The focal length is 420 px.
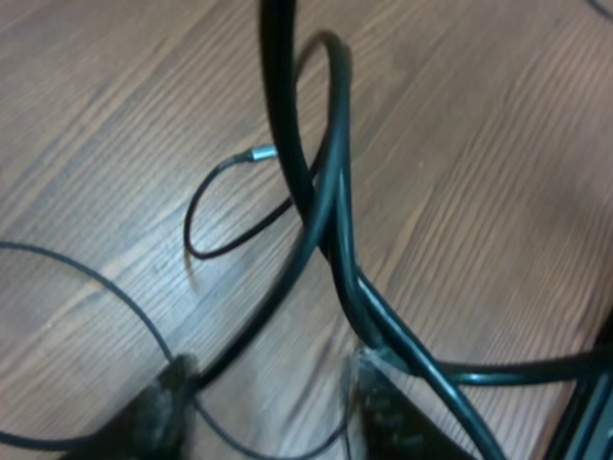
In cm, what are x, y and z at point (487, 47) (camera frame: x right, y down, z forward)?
(20.1, -20.4, 47.6)

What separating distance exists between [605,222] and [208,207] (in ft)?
1.318

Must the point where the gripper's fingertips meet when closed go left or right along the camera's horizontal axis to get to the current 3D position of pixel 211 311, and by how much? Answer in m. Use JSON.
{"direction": "left", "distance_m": 0.067}

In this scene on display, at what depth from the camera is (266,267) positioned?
340 mm

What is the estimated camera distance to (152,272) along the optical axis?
0.316 metres

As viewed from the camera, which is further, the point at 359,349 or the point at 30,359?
the point at 359,349

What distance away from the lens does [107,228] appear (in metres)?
0.317

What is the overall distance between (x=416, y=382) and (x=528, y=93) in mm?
339

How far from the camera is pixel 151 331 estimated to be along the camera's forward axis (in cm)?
29.7

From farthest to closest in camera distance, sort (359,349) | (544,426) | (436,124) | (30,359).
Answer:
(436,124) > (544,426) > (359,349) > (30,359)

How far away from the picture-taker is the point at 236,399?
0.305 metres

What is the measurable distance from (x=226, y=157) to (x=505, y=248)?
27.3 cm

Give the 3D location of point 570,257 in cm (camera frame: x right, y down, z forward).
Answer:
(25.6, 2.7, 41.9)

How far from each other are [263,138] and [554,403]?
34.4 centimetres

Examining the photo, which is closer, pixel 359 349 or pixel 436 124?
pixel 359 349

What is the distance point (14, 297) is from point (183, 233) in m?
0.129

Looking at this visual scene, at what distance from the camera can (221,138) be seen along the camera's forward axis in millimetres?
363

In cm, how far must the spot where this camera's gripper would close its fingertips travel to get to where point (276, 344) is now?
23.7

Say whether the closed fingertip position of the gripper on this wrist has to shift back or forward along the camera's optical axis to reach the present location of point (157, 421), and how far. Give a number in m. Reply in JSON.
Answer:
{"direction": "back", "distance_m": 0.031}

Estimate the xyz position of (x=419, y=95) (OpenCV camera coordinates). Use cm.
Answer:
(11.4, -13.8, 43.2)

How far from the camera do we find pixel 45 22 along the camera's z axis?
0.354 m

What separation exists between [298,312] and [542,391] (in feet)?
0.741

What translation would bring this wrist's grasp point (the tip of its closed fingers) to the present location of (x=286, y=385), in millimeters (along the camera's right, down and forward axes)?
(-9, 85, 222)

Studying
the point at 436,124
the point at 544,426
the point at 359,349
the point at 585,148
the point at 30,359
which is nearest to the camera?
the point at 30,359

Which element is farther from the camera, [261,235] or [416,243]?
[416,243]

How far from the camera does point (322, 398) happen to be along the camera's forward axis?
0.321 m

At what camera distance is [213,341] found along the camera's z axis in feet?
1.026
